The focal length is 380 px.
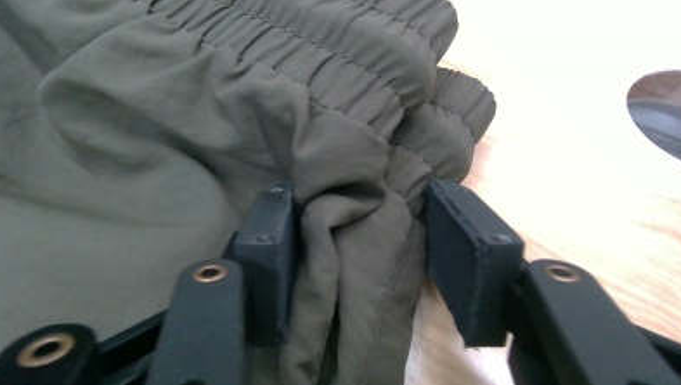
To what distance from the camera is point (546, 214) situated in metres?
0.125

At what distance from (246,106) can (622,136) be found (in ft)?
0.447

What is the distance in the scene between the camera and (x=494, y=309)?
0.074 metres

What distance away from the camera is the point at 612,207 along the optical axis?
0.126 meters

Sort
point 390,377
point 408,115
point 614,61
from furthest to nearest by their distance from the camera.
point 614,61 > point 408,115 > point 390,377

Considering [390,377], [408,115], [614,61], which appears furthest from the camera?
[614,61]

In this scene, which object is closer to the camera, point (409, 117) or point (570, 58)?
point (409, 117)

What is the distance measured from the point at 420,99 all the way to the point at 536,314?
0.062 meters

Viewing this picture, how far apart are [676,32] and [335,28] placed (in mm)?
166

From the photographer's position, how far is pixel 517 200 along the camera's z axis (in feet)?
0.422

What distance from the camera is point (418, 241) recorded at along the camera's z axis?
0.310 ft

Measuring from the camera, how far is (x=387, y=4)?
106 millimetres

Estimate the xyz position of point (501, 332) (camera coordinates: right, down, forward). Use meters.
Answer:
(0.033, 0.028, 0.077)

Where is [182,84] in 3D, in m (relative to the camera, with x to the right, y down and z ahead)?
(-0.051, -0.035, 0.121)

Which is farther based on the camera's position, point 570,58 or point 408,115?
point 570,58

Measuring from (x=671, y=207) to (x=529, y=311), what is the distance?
96 mm

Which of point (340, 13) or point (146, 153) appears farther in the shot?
point (146, 153)

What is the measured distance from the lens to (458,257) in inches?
3.08

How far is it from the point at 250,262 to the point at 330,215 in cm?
2.6

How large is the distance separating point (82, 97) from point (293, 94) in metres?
0.085

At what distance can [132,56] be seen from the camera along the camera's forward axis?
4.96 inches

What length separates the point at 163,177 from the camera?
133 millimetres

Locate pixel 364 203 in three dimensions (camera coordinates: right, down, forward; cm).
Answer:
(0.6, 0.3, 9.5)
